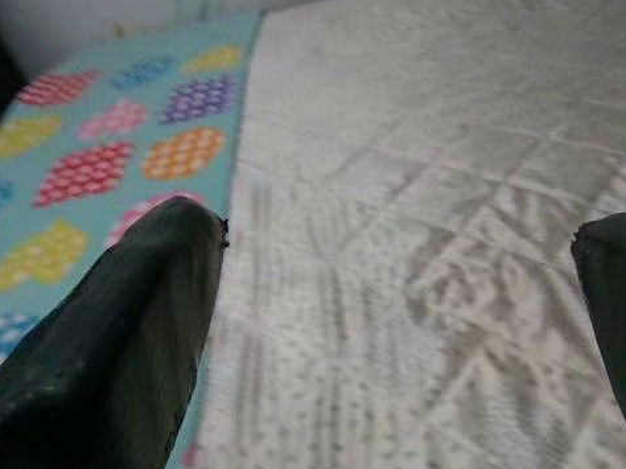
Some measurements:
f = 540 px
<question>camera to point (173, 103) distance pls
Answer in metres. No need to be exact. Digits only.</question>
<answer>0.96</answer>
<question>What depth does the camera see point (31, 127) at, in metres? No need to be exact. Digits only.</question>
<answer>1.02</answer>
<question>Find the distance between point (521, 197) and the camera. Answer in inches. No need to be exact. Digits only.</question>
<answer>22</answer>
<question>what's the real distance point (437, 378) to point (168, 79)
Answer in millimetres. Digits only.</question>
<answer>825</answer>
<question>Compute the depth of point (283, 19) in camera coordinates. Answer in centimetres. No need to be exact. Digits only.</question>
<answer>118</answer>
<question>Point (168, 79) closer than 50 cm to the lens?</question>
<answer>no</answer>
